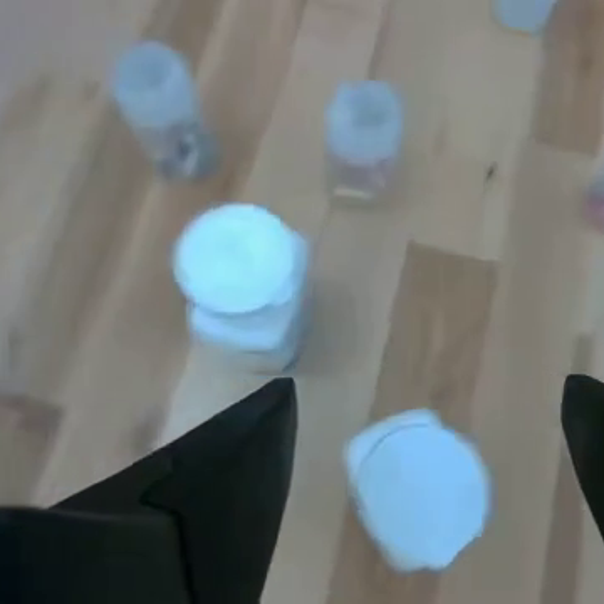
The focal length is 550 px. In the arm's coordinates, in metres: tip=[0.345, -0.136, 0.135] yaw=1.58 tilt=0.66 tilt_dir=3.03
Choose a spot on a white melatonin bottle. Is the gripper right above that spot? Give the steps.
White melatonin bottle: pixel (416, 489)
Spot straight below the gripper: (395, 428)
Gap right in the picture ≈ 0.007 m
Gap up in the picture ≈ -0.018 m
Picture right, in the arm's axes = (cos(yaw), sin(yaw)) = (cos(1.58), sin(1.58)) = (-0.009, 1.000)
Picture up, in the arm's axes = (-sin(yaw), cos(yaw)) = (-1.000, -0.009)
Move = gap right × picture right + gap up × picture up = 0.007 × (-0.009, 1.000) + (-0.018) × (-1.000, -0.009) = (0.018, 0.007) m
New position = tip + move = (0.345, -0.136) + (0.018, 0.007) = (0.363, -0.129) m
Distance to move = √(0.018² + 0.007²) = 0.019 m
Lined up (within 0.02 m)? 0.019 < 0.02, so yes
